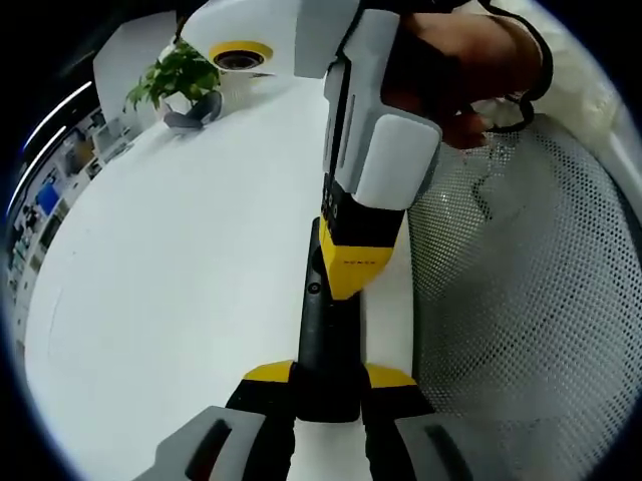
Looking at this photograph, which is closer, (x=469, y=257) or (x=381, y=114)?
(x=381, y=114)

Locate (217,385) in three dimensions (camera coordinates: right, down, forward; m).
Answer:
(-0.079, 0.090, 0.111)

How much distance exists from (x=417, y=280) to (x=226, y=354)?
0.522 ft

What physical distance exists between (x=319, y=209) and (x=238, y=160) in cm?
16.7

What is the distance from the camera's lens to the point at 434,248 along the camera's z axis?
171 mm

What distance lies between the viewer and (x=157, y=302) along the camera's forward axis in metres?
0.14

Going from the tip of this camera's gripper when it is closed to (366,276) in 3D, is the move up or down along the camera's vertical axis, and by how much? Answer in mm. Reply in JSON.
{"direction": "up", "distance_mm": 41}

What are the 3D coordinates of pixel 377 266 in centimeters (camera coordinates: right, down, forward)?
(2.0, 0.5, 9.2)

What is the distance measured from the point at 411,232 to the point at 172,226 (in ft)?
0.86

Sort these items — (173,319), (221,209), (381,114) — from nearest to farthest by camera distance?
(381,114) < (173,319) < (221,209)

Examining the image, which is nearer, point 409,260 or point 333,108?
point 333,108

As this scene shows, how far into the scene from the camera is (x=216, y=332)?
5.25 inches

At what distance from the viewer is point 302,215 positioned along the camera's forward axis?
7.68 inches

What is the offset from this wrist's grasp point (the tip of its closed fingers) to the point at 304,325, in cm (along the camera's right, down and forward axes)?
(-1.5, -0.6, 0.6)

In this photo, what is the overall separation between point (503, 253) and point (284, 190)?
0.21m

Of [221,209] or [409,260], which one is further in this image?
[221,209]

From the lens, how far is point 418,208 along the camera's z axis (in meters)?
0.20

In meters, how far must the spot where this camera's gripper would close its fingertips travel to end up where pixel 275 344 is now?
0.04

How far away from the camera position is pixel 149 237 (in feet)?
0.61

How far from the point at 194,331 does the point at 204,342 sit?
0.01 metres

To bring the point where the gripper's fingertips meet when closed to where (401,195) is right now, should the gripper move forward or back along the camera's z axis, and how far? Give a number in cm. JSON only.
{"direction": "back", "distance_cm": 6.1}

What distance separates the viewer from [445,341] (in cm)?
13.0

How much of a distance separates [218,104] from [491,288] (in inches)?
25.64

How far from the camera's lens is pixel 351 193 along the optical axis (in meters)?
0.07

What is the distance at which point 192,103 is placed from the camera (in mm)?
383

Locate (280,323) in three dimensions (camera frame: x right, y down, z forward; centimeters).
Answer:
(-3.5, 4.7, 14.0)

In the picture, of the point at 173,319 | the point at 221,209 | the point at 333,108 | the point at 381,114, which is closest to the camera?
the point at 381,114
